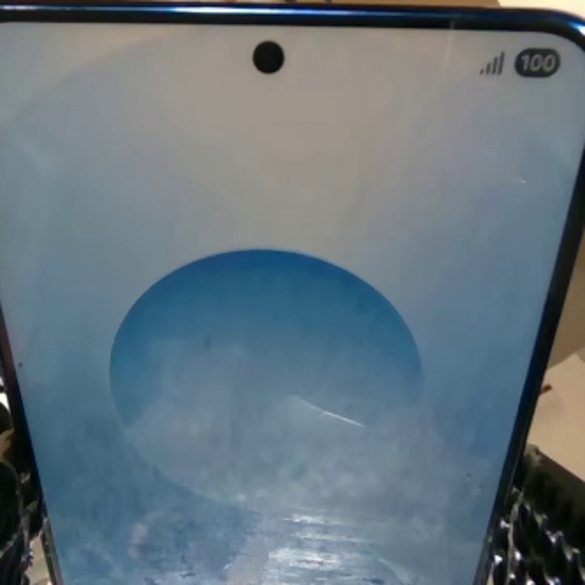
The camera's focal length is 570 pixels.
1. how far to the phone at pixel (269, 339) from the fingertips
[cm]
2.7
